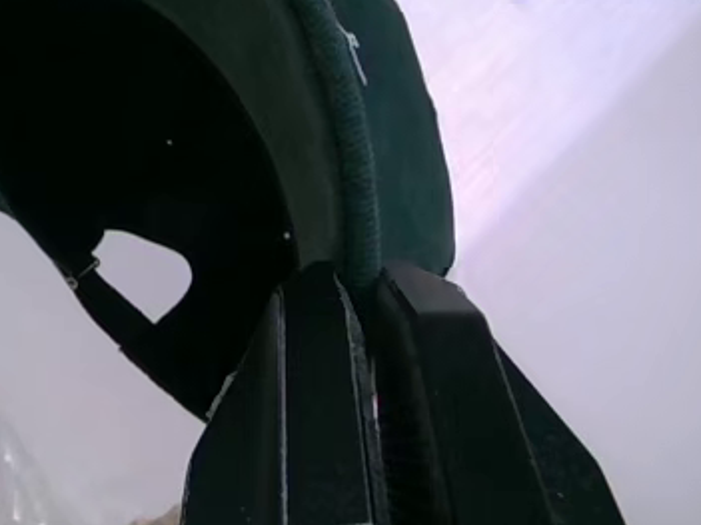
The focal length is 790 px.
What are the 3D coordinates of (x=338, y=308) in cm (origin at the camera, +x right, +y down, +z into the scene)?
(-0.1, 0.5, 8.3)

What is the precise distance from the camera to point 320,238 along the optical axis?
0.101m

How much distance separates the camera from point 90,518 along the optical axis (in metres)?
0.594

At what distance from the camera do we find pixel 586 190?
2.446ft

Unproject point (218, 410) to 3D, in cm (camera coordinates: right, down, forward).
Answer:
(-1.2, 1.4, 7.3)

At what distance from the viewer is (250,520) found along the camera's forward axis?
0.062 meters

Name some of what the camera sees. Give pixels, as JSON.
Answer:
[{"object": "cap", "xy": [138, 76]}]

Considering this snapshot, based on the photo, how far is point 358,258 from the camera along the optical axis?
0.303ft

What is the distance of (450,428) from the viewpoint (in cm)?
6.8

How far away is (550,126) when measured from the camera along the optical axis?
2.420 feet

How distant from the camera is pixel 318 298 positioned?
3.34 inches
